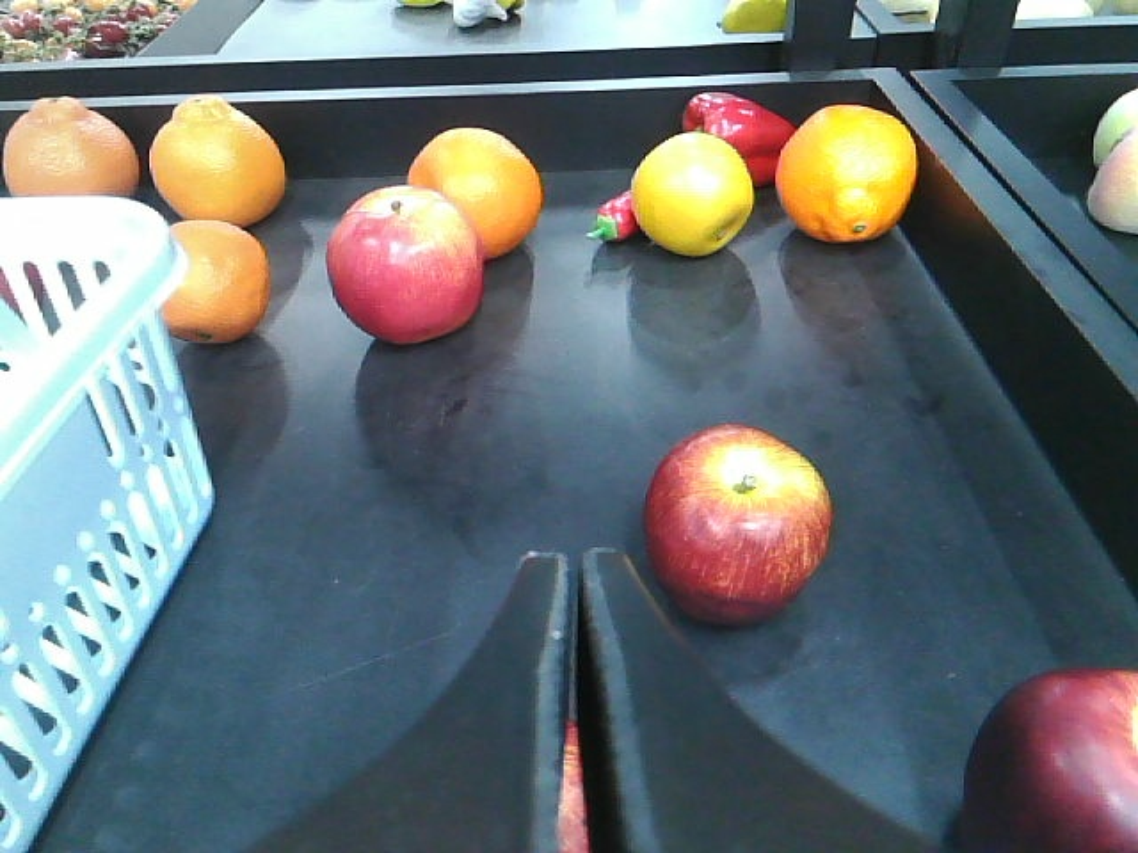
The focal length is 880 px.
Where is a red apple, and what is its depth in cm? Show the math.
Pixel: (738, 519)
Opposite edges: (672, 596), (794, 450)
Size in the image = √((794 − 672)² + (596 − 450)²) = 190 px
Physical size ≈ 7.7 cm
Distance from the camera = focal length × physical size / size in the image = 880 × 7.7 / 190 = 35.7 cm
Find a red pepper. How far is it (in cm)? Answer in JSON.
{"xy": [738, 125], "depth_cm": 69.6}
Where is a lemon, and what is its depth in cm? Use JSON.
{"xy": [692, 194], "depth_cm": 59.4}
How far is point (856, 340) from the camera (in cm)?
55.5
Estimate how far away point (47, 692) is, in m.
0.31
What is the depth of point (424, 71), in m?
0.84
